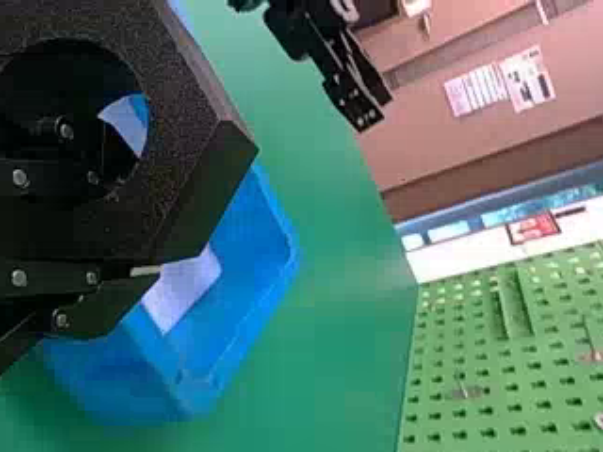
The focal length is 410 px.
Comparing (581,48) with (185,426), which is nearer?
(185,426)

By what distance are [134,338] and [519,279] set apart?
106.6cm

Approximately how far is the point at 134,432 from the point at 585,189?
3.718 meters

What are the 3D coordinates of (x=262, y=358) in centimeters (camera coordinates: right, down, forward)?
(-4.8, 16.9, 51.9)

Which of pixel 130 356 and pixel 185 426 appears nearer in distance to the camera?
pixel 130 356

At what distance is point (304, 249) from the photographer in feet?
2.295

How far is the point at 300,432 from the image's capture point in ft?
1.774

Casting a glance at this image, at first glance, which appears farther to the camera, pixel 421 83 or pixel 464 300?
pixel 421 83

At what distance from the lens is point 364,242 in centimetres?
97.2

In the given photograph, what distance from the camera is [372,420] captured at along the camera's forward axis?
2.394 feet

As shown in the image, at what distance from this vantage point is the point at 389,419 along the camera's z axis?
797 mm

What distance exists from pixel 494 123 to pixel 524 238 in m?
1.321

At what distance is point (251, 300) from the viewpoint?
1.286 ft

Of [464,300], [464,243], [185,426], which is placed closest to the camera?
[185,426]

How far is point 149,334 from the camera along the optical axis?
0.862ft

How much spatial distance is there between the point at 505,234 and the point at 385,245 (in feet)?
2.297

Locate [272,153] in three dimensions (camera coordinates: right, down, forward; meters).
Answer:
(-0.049, -0.125, 0.706)

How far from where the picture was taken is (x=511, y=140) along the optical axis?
2.485 metres

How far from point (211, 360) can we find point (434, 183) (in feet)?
8.541

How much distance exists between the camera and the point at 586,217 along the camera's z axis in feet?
4.515

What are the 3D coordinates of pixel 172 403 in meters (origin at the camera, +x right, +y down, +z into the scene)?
(-0.084, 0.117, 0.270)

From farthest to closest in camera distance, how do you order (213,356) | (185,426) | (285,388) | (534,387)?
(534,387) > (285,388) > (185,426) > (213,356)

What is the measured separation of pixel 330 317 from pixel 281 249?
0.293 metres
